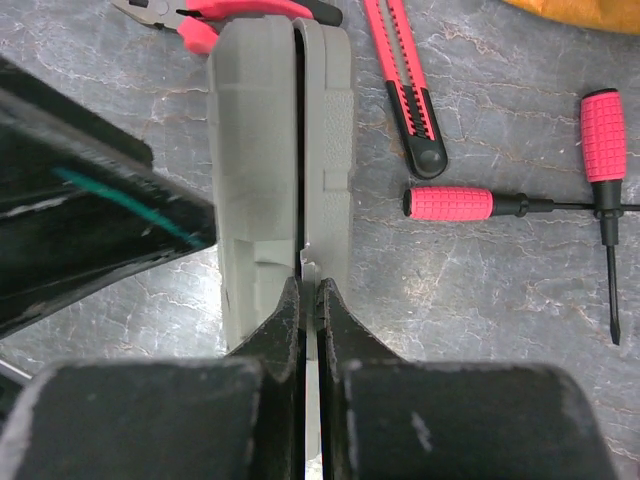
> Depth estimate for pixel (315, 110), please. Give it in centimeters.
Depth: 13.6cm.
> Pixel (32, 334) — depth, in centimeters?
Approximately 32.7cm.
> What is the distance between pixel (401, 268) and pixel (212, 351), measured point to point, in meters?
Looks like 0.161m.
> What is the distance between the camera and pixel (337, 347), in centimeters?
That's 8.4cm.
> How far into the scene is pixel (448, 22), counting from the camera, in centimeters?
25.8cm or so.
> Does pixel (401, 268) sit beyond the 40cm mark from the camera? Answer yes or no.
No.
